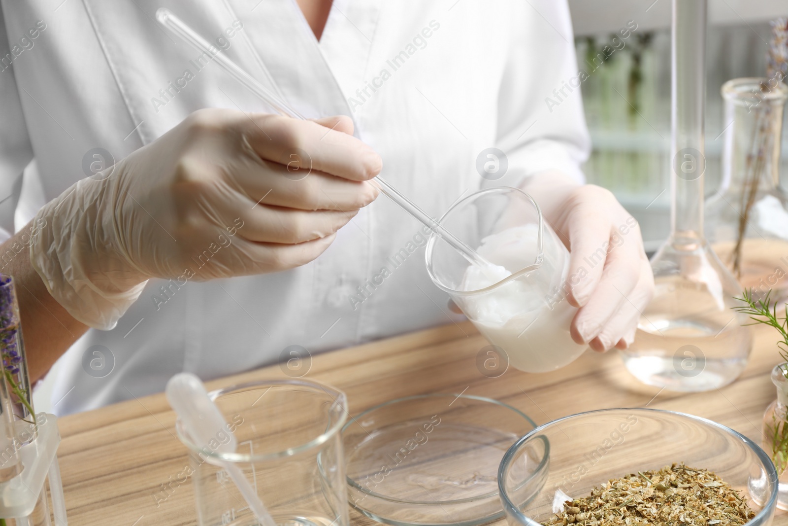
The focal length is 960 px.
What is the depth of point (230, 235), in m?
0.441
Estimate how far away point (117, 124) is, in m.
0.529
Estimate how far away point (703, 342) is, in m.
0.478
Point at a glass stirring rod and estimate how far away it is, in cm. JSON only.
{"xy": [293, 114], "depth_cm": 44.5}
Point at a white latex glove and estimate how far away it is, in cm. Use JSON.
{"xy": [203, 208], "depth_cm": 43.1}
